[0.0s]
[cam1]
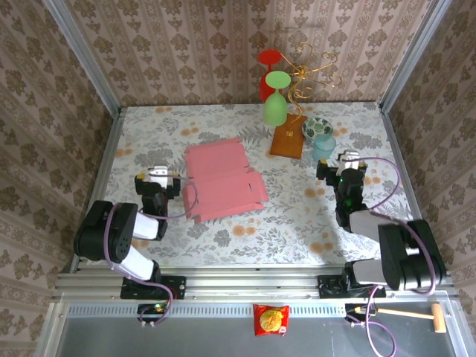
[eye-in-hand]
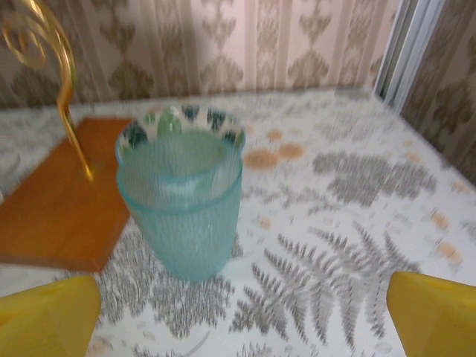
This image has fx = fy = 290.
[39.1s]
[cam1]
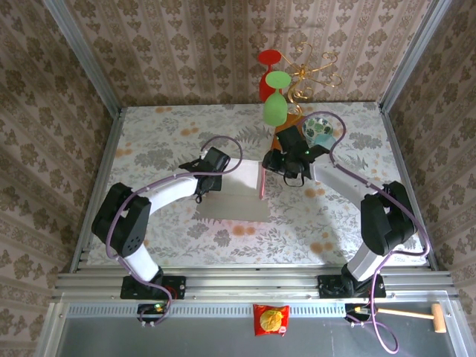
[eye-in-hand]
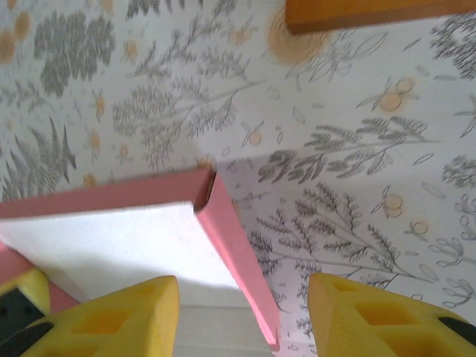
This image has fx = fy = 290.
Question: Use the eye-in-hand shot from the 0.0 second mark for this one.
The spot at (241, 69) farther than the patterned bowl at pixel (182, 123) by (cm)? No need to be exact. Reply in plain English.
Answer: From the viewpoint, the spot at (241, 69) is farther than the patterned bowl at pixel (182, 123) by approximately 14 cm.

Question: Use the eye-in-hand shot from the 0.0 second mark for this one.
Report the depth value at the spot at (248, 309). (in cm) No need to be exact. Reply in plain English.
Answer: The distance from the camera to the spot at (248, 309) is 21 cm.

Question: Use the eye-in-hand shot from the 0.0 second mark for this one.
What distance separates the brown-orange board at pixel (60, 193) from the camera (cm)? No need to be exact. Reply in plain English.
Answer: The estimated depth of the brown-orange board at pixel (60, 193) from the camera is 28 cm.

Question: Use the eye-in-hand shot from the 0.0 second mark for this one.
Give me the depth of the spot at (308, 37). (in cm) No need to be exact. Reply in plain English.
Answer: The estimated depth of the spot at (308, 37) from the camera is 44 cm.

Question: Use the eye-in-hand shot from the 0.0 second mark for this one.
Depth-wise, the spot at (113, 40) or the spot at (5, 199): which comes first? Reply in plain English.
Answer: Of the spot at (113, 40) and the spot at (5, 199), the one in front from the camera's view is the spot at (5, 199).

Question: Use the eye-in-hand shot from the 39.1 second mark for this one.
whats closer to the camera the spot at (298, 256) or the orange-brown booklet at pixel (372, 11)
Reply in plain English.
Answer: Of the spot at (298, 256) and the orange-brown booklet at pixel (372, 11), the one in front from the camera's view is the orange-brown booklet at pixel (372, 11).

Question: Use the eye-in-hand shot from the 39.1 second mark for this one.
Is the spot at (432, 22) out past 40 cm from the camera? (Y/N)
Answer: N

